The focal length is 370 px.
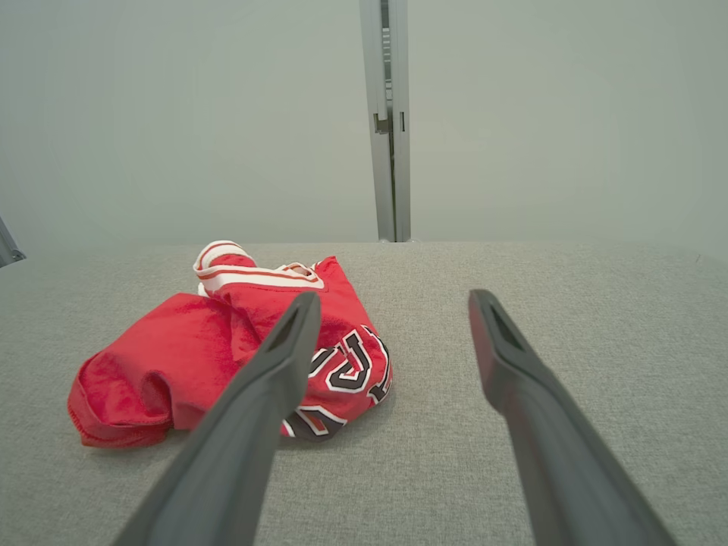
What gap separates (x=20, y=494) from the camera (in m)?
0.238

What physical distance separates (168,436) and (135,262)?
0.344 m

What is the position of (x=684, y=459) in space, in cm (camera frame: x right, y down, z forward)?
(19.4, 11.3, 21.1)

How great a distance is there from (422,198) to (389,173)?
0.282 feet

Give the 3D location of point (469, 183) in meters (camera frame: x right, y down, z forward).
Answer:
(0.215, -0.178, 0.739)

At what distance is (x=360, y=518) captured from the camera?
207 millimetres

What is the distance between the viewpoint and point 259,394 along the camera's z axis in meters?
0.075

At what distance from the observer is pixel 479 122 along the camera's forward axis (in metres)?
0.681

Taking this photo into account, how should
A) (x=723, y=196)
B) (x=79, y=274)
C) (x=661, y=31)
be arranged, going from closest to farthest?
(x=79, y=274)
(x=661, y=31)
(x=723, y=196)

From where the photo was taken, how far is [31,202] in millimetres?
929

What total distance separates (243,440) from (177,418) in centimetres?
20.8

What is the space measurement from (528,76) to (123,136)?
32.13 inches

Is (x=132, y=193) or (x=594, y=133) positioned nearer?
(x=594, y=133)

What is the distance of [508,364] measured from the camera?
0.265 ft

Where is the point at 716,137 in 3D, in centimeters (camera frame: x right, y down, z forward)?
(62.7, -24.2, 61.5)

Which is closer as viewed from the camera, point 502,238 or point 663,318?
point 663,318

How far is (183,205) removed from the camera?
34.13 inches

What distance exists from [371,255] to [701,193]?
0.670 metres

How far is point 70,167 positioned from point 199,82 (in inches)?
15.59

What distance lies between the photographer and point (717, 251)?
2.314 ft

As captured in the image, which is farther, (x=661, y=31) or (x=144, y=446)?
(x=661, y=31)

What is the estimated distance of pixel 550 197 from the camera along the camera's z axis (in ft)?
2.368

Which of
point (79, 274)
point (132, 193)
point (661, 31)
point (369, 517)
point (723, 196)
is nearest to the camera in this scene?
point (369, 517)
